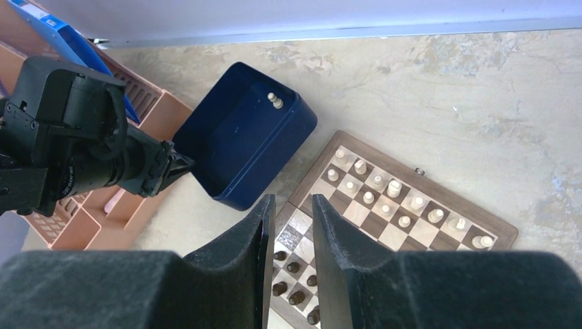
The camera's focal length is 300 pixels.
**Question:** How distant is the spot at (241, 158) from the spot at (62, 167)?
A. 14 centimeters
B. 27 centimeters
**Answer:** B.

**Question:** depth of the spot at (412, 80)
A. 94 centimeters
B. 176 centimeters
C. 51 centimeters
**Answer:** C.

**Question:** How far do you reckon the spot at (412, 80) is from the spot at (29, 90)?
A. 107 centimeters
B. 50 centimeters
C. 24 centimeters
D. 227 centimeters
**Answer:** B.

**Question:** The spot at (62, 167) is how far from the camera?
A. 39 centimeters
B. 26 centimeters
C. 17 centimeters
D. 58 centimeters
**Answer:** B.

